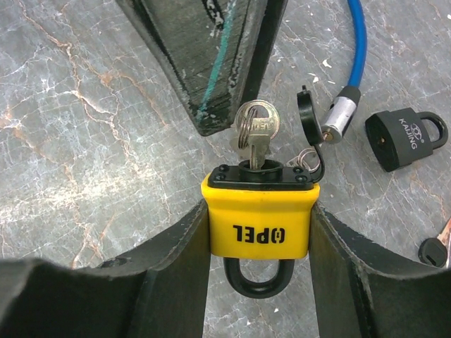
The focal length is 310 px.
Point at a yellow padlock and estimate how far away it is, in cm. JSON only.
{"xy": [260, 202], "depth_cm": 12.1}
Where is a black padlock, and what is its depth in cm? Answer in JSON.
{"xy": [401, 144], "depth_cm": 28.0}
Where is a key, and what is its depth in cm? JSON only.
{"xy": [433, 253], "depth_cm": 28.0}
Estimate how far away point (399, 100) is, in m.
0.33
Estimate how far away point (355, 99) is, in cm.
29.0
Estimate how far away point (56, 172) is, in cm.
23.6
